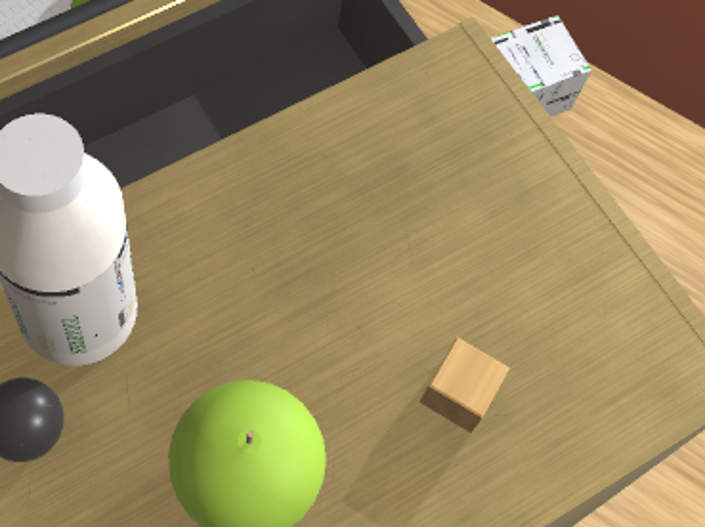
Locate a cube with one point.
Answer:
(465, 384)

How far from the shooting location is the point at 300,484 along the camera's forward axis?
45.2cm

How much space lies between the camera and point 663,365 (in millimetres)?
535

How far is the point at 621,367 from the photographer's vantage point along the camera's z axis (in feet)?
1.749

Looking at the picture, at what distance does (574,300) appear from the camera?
1.780 ft

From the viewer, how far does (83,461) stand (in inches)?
19.36

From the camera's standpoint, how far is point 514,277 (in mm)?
544

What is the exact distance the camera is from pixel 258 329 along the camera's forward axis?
521 millimetres
